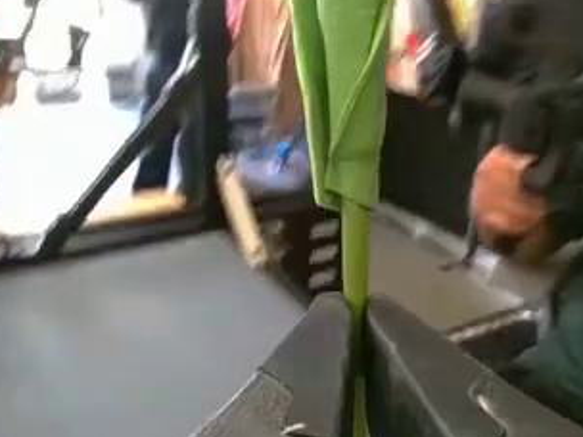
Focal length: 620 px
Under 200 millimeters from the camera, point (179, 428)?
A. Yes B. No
B
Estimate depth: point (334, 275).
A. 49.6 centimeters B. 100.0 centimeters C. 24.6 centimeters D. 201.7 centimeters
B
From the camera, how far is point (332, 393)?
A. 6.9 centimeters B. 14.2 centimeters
A
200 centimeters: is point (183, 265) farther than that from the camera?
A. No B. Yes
A
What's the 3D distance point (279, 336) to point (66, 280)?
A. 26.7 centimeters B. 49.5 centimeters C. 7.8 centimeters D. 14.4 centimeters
A
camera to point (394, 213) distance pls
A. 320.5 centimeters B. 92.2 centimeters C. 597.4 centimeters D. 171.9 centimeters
A
